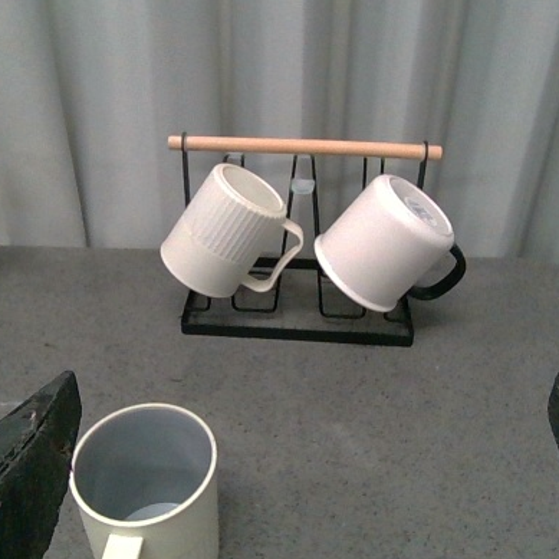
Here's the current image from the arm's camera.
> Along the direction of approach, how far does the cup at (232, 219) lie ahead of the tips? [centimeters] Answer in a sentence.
Projected onto the approach axis, the distance from the fingertips to the cup at (232, 219) comes to 35.6 centimeters.
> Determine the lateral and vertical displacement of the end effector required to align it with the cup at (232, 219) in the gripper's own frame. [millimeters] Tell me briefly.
The gripper should go 30 millimeters left and 142 millimeters down.
